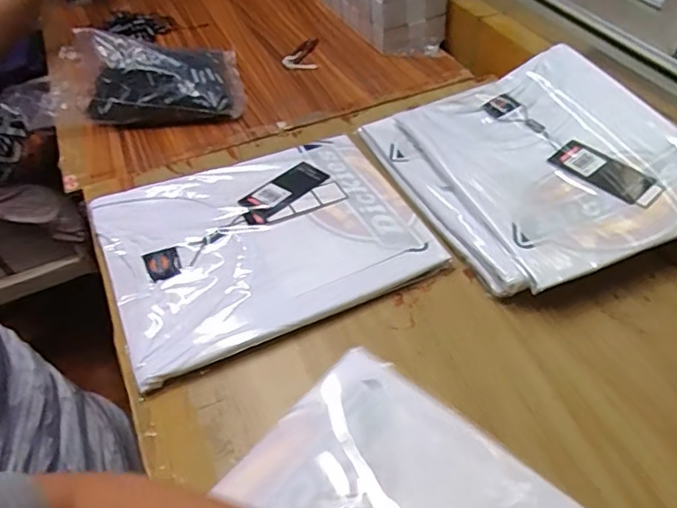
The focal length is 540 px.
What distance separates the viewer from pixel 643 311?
526 millimetres

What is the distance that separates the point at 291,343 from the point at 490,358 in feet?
0.62

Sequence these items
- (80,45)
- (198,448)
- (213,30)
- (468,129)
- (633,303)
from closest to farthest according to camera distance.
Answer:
(198,448), (633,303), (468,129), (80,45), (213,30)

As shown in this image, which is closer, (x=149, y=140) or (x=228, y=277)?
(x=228, y=277)

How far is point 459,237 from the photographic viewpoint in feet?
1.86

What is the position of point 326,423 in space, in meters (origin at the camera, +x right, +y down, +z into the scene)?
(-0.009, 0.136, 0.439)

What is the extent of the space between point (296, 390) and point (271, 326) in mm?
66

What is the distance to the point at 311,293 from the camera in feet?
1.78

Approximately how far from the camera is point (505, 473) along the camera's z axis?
405 mm

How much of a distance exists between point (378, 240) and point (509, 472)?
10.72 inches

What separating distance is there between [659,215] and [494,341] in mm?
222

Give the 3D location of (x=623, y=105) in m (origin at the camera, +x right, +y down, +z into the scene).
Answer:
(0.343, -0.179, 0.634)

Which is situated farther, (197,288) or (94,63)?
(94,63)

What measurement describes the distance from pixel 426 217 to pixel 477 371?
0.19 meters

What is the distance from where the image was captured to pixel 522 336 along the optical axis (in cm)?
51.5

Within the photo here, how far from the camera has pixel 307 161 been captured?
70.1 cm

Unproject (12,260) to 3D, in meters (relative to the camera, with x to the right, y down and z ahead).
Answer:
(-0.715, 0.014, 1.247)

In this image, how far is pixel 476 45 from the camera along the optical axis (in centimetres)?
90.6

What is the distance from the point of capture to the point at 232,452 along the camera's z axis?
1.502 ft

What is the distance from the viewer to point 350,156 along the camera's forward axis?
698 mm

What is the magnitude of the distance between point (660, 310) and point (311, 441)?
1.207 feet

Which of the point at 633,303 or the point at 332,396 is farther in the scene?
the point at 633,303

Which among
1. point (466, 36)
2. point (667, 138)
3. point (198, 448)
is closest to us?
point (198, 448)
